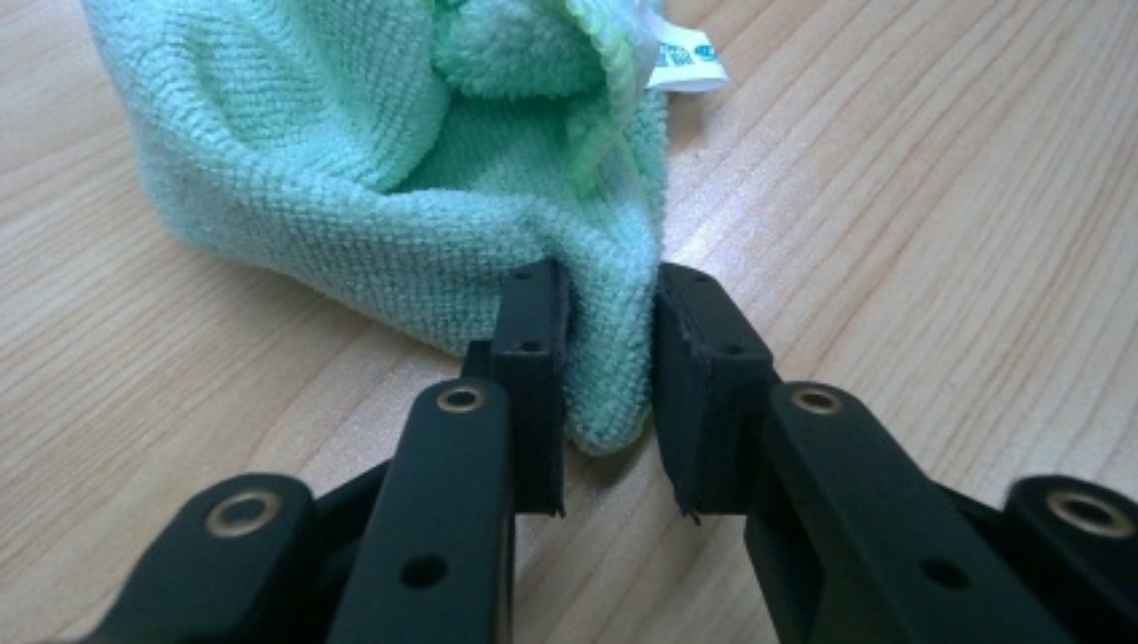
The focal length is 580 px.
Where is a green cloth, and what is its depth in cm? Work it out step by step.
Pixel: (395, 146)
Edge pixels: (170, 226), (658, 226)
Size in the image = 658 - 170 = 488 px
Real size ~ 8.7 cm
Distance = focal length * real size / size in the image = 580 * 8.7 / 488 = 10.3 cm
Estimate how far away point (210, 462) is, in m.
0.11
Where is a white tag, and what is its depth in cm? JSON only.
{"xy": [688, 71], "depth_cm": 12.0}
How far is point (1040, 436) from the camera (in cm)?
10.4
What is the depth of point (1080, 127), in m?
0.14
